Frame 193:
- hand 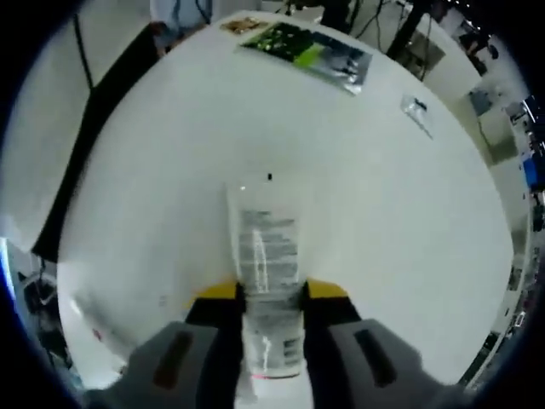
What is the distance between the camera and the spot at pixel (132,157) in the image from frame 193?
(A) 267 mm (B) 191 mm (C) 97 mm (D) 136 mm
D
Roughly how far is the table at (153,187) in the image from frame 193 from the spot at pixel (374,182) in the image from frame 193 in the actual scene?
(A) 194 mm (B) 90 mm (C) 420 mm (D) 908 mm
A
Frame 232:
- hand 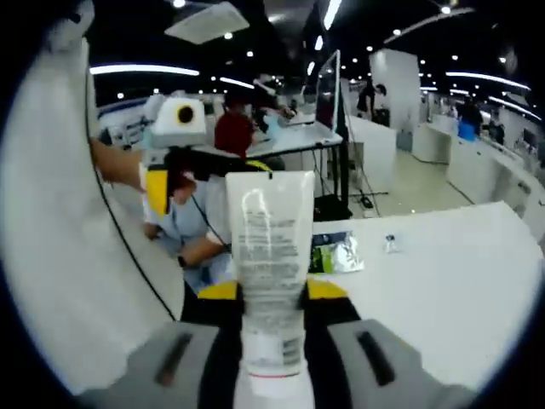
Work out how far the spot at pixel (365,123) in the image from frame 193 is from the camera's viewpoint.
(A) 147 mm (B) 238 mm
A
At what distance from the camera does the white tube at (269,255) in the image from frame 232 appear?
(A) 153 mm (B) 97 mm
B
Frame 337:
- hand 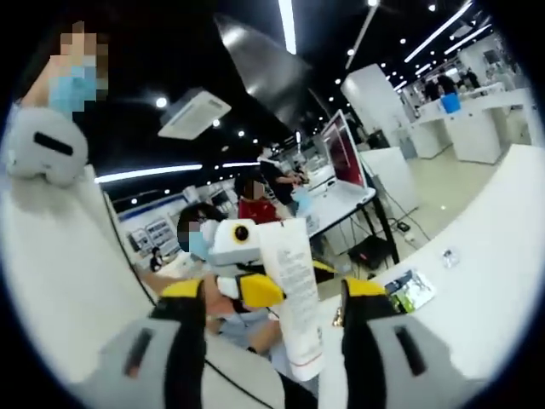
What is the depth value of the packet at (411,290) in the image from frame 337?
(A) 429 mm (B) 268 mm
B
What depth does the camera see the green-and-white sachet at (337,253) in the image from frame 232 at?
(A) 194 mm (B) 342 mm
B
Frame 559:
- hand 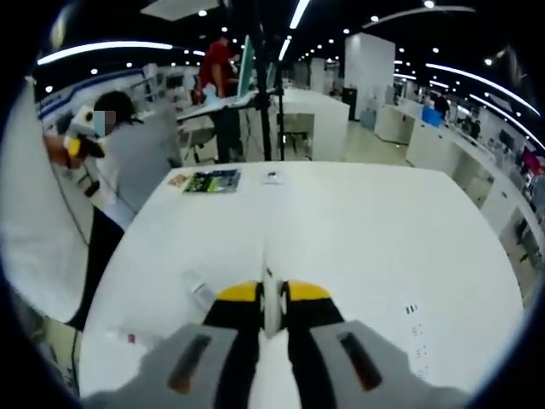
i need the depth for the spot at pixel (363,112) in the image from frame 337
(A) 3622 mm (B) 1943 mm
A
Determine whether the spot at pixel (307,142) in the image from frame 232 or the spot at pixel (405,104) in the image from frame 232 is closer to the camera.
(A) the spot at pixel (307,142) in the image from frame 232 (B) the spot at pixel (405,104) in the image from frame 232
A
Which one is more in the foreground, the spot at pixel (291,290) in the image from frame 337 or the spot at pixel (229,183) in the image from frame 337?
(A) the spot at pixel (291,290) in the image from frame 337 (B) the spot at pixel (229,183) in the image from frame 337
A
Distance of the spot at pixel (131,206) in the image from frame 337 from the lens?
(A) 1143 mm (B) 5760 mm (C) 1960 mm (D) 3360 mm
D
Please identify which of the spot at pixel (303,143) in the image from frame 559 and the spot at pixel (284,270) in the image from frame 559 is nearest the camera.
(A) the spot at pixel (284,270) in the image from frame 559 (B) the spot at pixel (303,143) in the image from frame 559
A
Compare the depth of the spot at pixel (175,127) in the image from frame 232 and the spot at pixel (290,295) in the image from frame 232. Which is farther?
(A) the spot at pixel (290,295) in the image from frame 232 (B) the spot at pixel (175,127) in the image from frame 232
B
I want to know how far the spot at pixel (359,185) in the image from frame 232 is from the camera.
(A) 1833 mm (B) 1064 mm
A
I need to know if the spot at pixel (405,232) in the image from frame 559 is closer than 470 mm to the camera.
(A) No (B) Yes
B
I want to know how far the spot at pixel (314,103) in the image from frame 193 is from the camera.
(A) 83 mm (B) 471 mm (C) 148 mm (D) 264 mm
C
